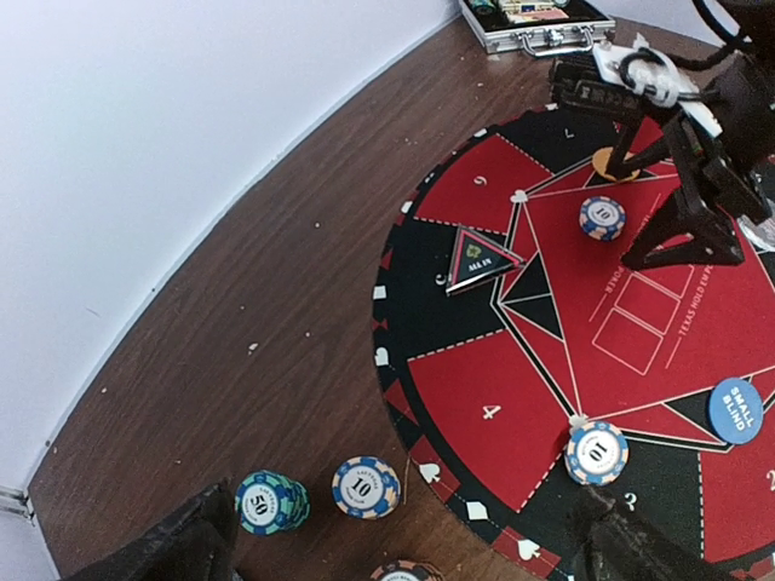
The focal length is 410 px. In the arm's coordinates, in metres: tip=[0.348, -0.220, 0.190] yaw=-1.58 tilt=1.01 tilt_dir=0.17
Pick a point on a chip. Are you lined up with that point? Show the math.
Chip: pixel (596, 450)
Going straight down, the gripper lands at: (473, 524)
Gap right in the picture ≈ 0.082 m
Gap up in the picture ≈ 0.037 m
Picture right, in the arm's axes = (cos(yaw), sin(yaw)) = (cos(-1.58), sin(-1.58)) = (-0.009, -1.000)
Picture up, in the arm's axes = (-sin(yaw), cos(yaw)) = (1.000, -0.009)
Move = gap right * picture right + gap up * picture up = 0.082 * (-0.009, -1.000) + 0.037 * (1.000, -0.009) = (0.036, -0.082) m
New position = tip + move = (0.348, -0.220) + (0.036, -0.082) = (0.384, -0.302) m
Distance to move = sqrt(0.036^2 + (-0.082)^2) = 0.090 m
Lined up (within 0.02 m)? 0.090 >= 0.02, so no
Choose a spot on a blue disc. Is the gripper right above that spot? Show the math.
Blue disc: pixel (735, 408)
Going straight down, the gripper lands at: (473, 524)
Gap right in the picture ≈ 0.195 m
Gap up in the picture ≈ 0.048 m
Picture right, in the arm's axes = (cos(yaw), sin(yaw)) = (cos(-1.58), sin(-1.58)) = (-0.009, -1.000)
Picture up, in the arm's axes = (-sin(yaw), cos(yaw)) = (1.000, -0.009)
Move = gap right * picture right + gap up * picture up = 0.195 * (-0.009, -1.000) + 0.048 * (1.000, -0.009) = (0.046, -0.195) m
New position = tip + move = (0.348, -0.220) + (0.046, -0.195) = (0.394, -0.415) m
Distance to move = sqrt(0.046^2 + (-0.195)^2) = 0.200 m
Lined up (within 0.02 m)? 0.200 >= 0.02, so no
